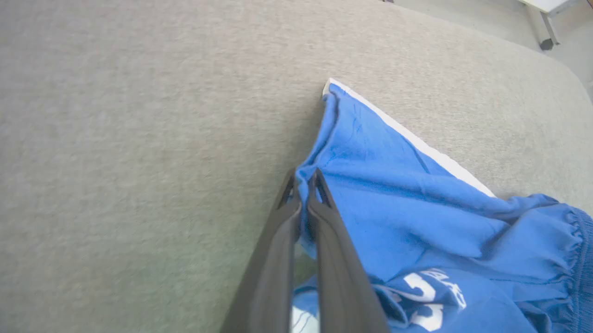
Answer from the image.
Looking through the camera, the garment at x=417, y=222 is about 6.5 in away.
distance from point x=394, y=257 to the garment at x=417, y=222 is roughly 1.2 in
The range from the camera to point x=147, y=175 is 5.8 in.
